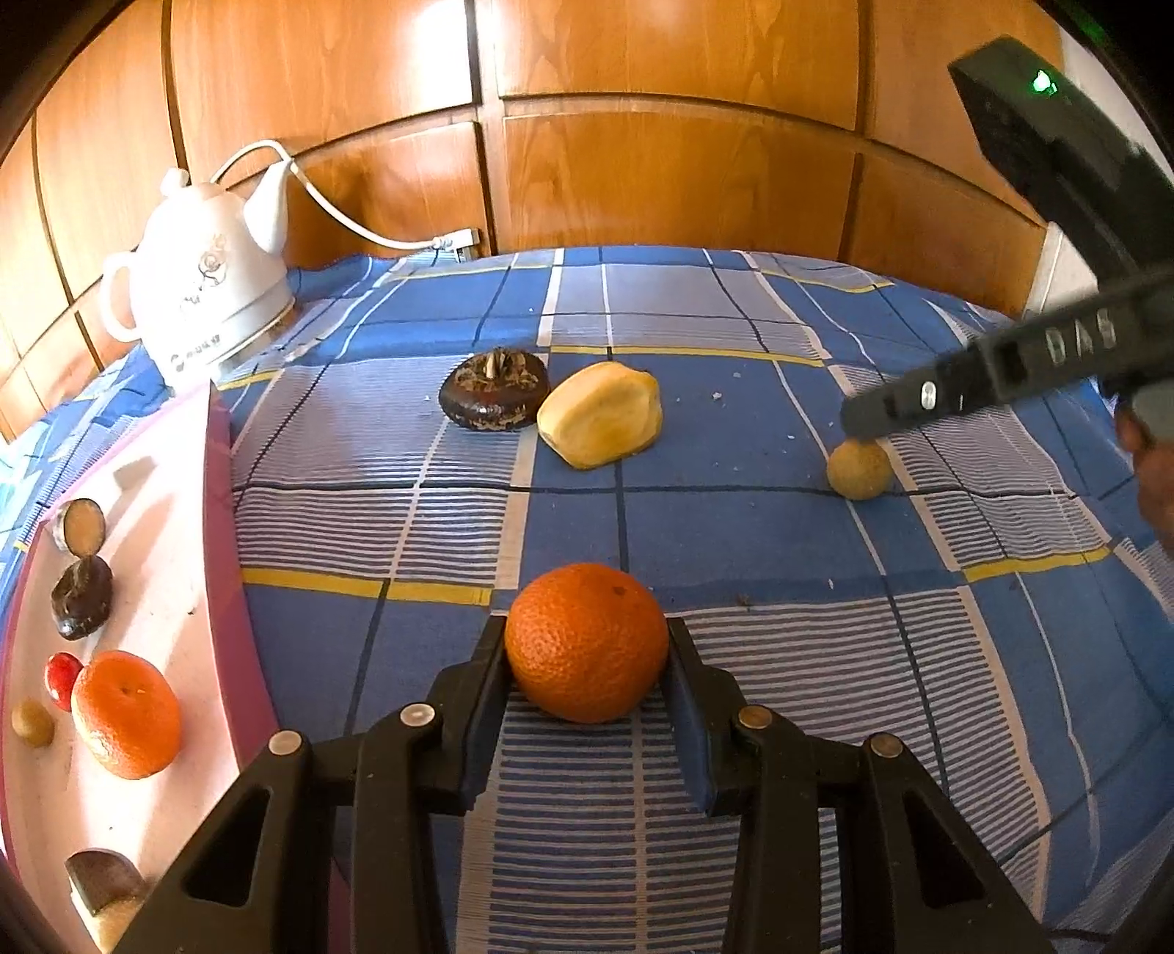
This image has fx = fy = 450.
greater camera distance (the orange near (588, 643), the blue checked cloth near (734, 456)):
The blue checked cloth.
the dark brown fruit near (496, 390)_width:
4.8 cm.
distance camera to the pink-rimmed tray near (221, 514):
13.7 cm.
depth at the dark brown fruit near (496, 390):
17.8 cm.
